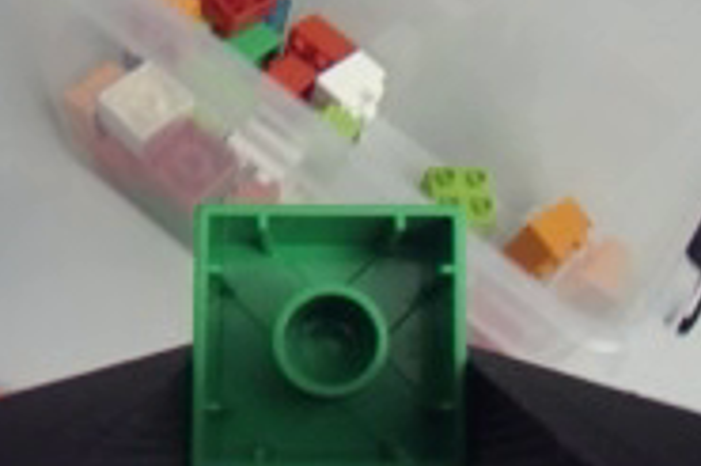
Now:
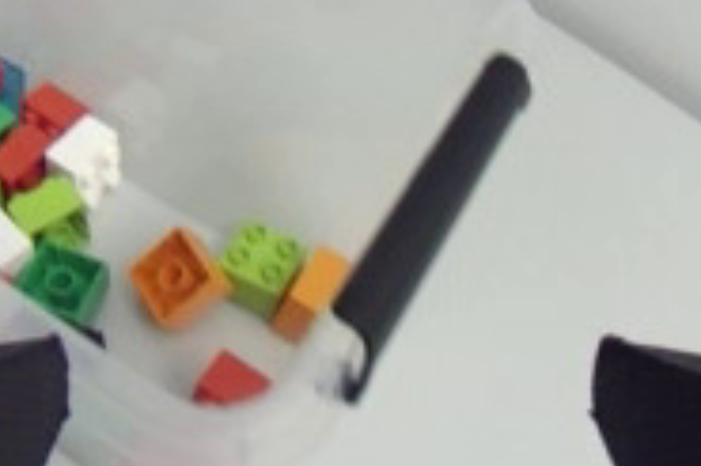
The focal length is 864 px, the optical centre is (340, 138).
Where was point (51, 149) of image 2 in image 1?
[321, 76]
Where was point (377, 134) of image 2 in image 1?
[638, 109]
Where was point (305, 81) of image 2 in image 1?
[582, 53]
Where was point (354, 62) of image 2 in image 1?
[633, 44]
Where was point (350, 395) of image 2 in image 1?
[682, 329]
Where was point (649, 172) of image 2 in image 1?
out of view
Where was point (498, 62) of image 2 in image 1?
out of view
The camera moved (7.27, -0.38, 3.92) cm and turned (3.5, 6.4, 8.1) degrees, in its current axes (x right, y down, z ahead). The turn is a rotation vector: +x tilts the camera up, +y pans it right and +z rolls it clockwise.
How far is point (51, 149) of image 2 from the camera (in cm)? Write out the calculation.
Match in image 1: (321, 76)
Lens distortion: too large to triangulate
Depth ≈ 38.0 cm
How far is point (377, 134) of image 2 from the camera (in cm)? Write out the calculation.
Match in image 1: (638, 109)
Lens distortion: too large to triangulate
Depth ≈ 33.1 cm
